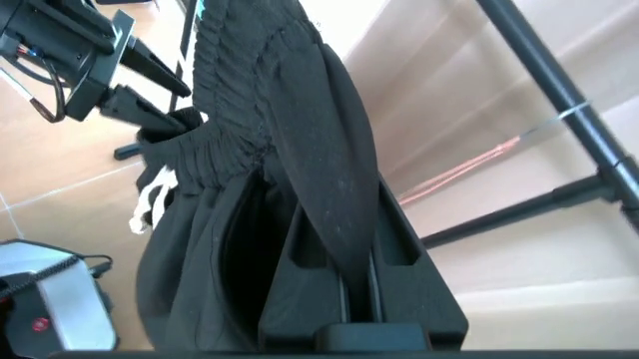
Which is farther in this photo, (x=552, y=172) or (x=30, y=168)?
(x=30, y=168)

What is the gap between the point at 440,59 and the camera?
1.982 ft

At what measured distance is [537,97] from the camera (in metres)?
0.516

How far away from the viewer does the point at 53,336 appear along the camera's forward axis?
76.7 centimetres

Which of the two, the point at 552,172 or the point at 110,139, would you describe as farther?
the point at 110,139

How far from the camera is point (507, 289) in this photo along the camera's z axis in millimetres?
682

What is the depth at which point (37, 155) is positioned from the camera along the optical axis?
1.097 metres

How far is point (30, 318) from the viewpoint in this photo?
0.762 m

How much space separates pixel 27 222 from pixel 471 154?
1305 millimetres

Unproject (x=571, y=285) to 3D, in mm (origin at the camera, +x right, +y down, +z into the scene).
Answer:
(459, 187, 578)

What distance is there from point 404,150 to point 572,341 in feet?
1.675

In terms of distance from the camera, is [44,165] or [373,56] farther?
[44,165]

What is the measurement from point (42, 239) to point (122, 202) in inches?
9.80

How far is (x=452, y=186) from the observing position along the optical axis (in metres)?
0.679

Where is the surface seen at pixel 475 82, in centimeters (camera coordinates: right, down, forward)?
(28.6, -18.2, 58.1)

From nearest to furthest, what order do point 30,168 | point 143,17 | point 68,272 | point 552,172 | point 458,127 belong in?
point 552,172, point 458,127, point 68,272, point 30,168, point 143,17

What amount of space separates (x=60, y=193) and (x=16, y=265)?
0.378 metres

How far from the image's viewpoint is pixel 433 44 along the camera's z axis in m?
0.627

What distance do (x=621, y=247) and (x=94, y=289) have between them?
1130 mm

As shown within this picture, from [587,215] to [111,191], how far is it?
1348 mm

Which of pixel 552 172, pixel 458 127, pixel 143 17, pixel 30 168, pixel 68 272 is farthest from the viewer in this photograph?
pixel 143 17

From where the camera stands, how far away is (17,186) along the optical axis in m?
1.040

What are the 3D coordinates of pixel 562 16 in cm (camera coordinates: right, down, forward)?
(34.8, -23.7, 45.3)
